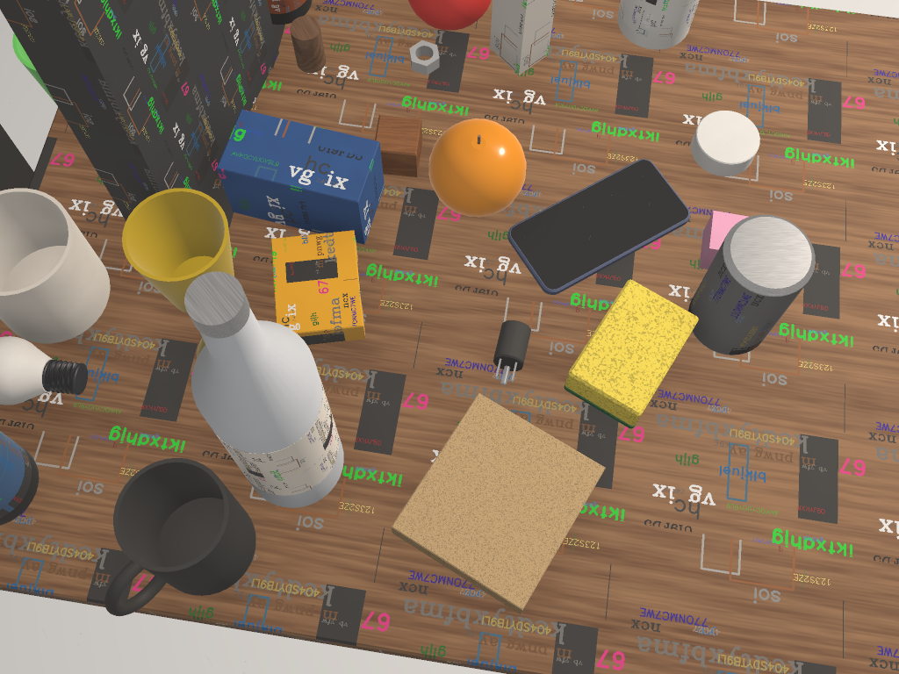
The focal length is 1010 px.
From the camera, how far is the plug at <511, 348>? Give it in centimetres. -> 78.9 centimetres.
How far off is the plug at <511, 348> from the cylinder at <725, 143>? Give it in centimetres. -> 27.5 centimetres.
Along the viewing direction, how far away is the block at <399, 145>? Give it in centimetres. -> 85.5 centimetres.
Is the cylinder at <725, 143> farther from the camera than the surface at <251, 529>? -> Yes.
How far away from the viewer does the bulb at <35, 372> sit? Give it in centimetres. -> 76.9 centimetres.
Could you estimate how far the surface at <259, 498> is from the camera? Give it in centimetres. -> 77.5 centimetres.
